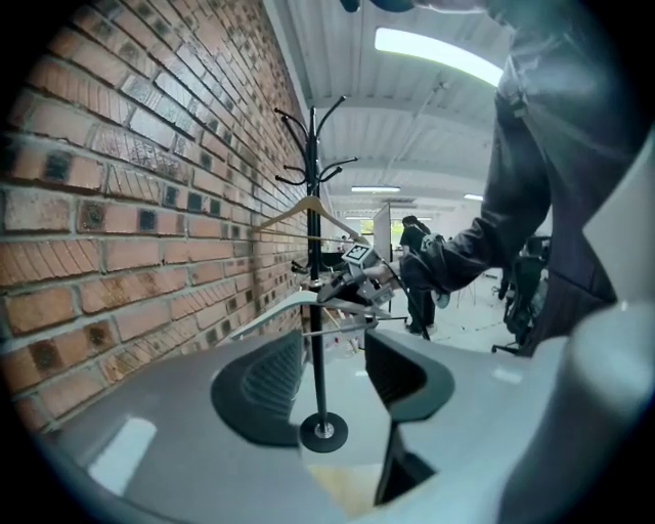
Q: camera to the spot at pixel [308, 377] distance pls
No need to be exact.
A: Somewhere near 43 in.
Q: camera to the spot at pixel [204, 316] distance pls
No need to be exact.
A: Somewhere near 13 in.
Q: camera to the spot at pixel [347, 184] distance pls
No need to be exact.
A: Somewhere near 143 in.
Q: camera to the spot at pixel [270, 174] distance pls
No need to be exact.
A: Somewhere near 27 in.
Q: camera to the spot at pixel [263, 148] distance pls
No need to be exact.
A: Somewhere near 24 in.
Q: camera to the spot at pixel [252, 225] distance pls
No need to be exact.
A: Somewhere near 22 in.
